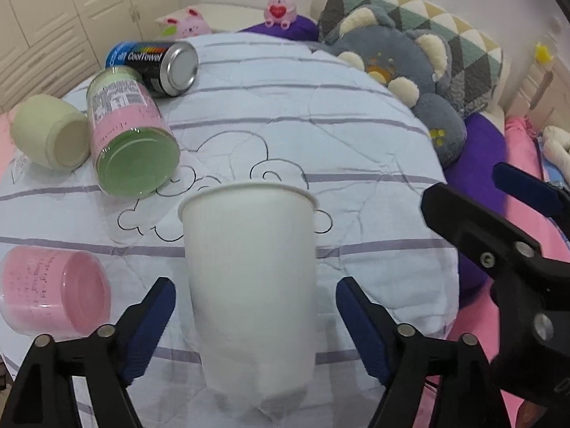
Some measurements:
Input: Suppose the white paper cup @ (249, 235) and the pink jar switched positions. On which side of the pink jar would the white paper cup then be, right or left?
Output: Left
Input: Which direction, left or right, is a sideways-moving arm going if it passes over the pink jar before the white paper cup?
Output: Right
